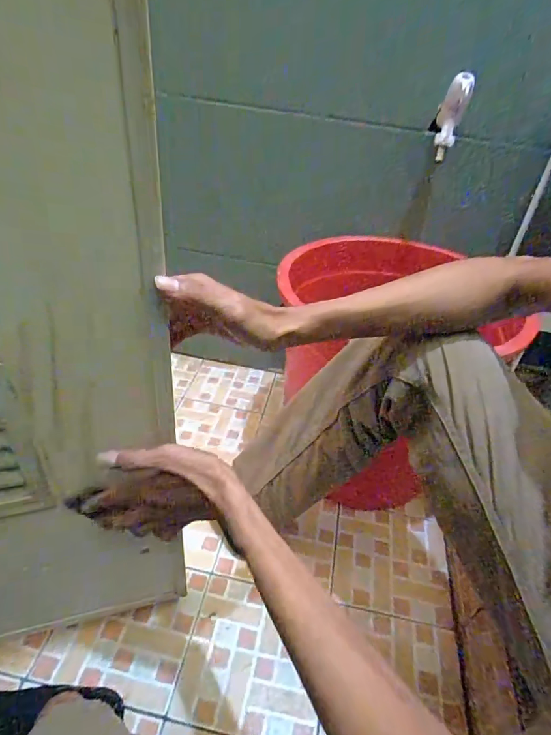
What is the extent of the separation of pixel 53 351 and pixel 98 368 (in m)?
0.04

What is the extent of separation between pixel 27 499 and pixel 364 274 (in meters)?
0.76

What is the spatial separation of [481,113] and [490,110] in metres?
0.02

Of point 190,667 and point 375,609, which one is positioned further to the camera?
point 375,609

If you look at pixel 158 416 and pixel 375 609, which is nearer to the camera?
pixel 158 416

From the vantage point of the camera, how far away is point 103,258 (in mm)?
346

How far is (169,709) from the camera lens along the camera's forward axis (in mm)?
583

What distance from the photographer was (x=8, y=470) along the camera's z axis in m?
0.41

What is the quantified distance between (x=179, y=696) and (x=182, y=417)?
1.858 ft

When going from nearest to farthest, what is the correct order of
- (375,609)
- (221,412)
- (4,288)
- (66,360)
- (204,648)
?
1. (4,288)
2. (66,360)
3. (204,648)
4. (375,609)
5. (221,412)

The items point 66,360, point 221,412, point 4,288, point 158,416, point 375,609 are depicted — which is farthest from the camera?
point 221,412

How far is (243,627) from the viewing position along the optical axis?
67.9cm

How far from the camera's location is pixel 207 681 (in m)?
0.62

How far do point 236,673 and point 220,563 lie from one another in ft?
0.55

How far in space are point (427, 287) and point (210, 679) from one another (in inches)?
24.40

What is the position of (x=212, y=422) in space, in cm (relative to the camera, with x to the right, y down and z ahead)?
(-15.2, 13.3, 104.3)

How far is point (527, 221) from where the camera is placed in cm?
82.4

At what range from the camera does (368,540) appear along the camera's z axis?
2.713ft

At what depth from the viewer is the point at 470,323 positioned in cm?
44.9

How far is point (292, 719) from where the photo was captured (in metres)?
0.59

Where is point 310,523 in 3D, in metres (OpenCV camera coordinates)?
(0.070, 0.309, 0.848)

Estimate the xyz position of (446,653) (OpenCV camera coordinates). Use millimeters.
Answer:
(267, 448, 663)

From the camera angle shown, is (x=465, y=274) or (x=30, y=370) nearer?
(x=30, y=370)
